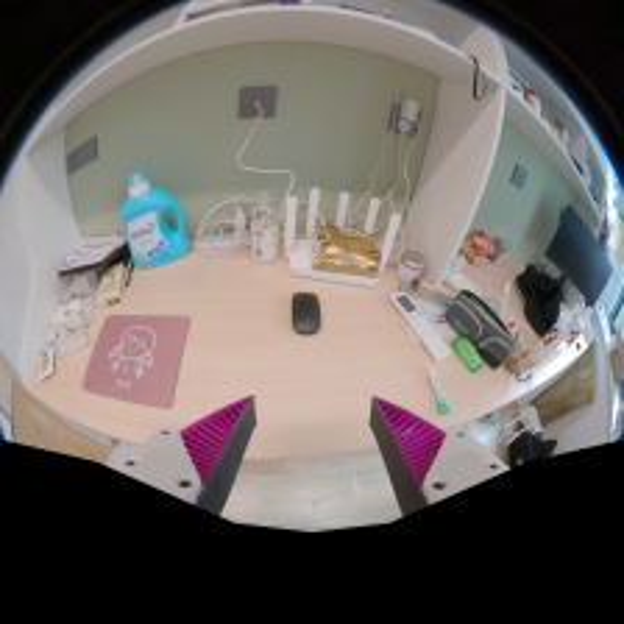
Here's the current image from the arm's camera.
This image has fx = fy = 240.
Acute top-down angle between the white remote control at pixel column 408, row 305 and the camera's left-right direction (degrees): 70 deg
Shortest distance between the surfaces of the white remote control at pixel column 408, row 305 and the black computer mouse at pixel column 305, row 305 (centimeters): 17.7 centimeters
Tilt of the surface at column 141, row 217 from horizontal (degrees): 88 deg
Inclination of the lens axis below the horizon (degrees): 49 deg
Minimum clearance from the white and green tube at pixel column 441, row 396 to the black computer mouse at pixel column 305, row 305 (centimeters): 23.4 centimeters
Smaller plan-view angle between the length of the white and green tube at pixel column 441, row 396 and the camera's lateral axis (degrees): 82 deg
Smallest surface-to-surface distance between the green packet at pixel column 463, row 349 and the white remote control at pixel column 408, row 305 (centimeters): 1.8 centimeters
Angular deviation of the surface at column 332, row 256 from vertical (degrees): 39 deg
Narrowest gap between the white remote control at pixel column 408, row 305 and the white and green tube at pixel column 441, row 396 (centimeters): 4.1 centimeters
